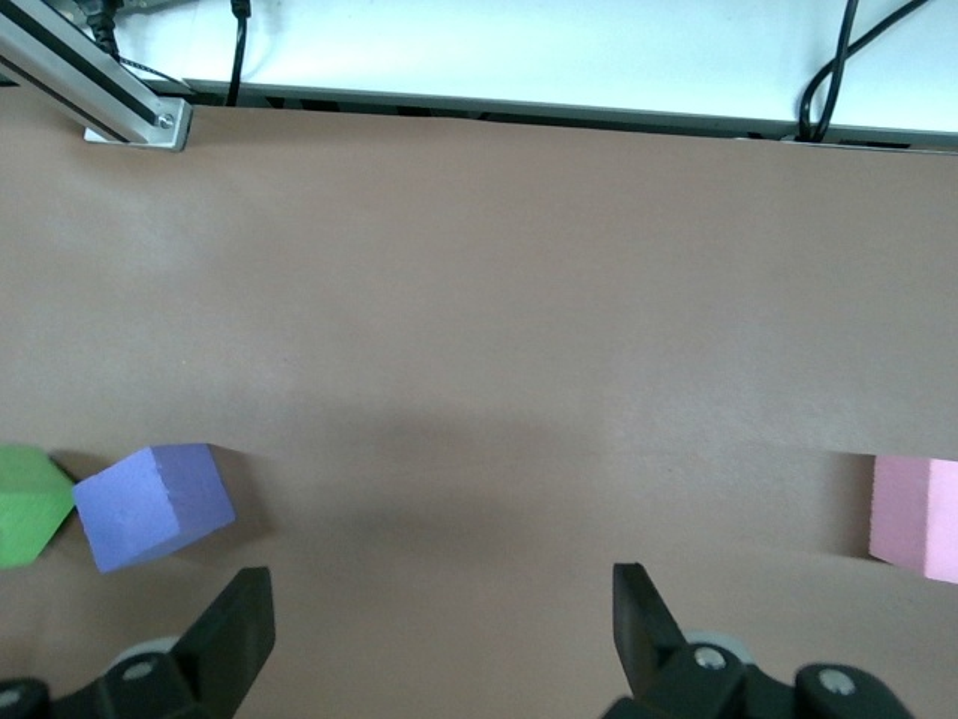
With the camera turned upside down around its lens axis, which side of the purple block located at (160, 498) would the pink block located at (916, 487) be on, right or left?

left

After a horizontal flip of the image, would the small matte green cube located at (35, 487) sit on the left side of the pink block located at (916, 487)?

no

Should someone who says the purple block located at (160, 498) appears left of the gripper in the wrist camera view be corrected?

no

